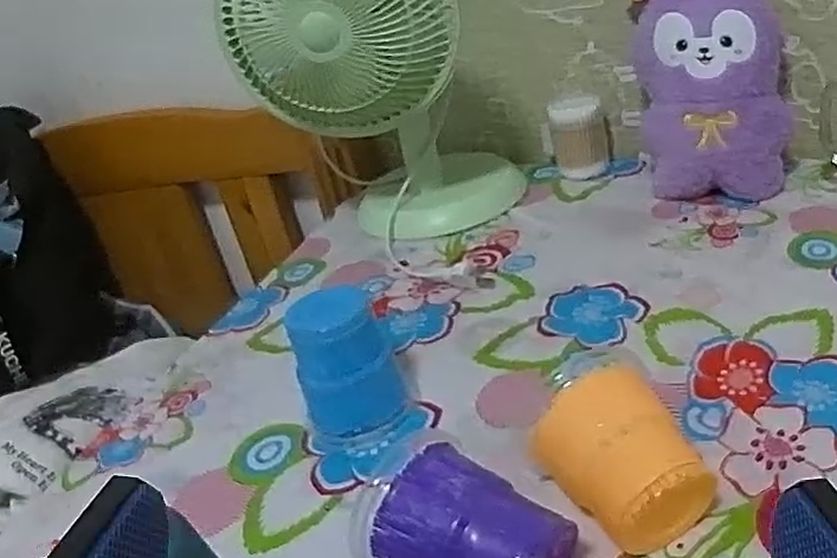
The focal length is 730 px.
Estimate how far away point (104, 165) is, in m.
0.994
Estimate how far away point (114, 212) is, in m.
1.039
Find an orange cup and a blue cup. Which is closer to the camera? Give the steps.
Orange cup: pixel (607, 441), depth ≈ 31.3 cm
Blue cup: pixel (352, 383), depth ≈ 42.0 cm
Comparison: 31.3 < 42.0
Closer: orange cup
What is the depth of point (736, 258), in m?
0.531
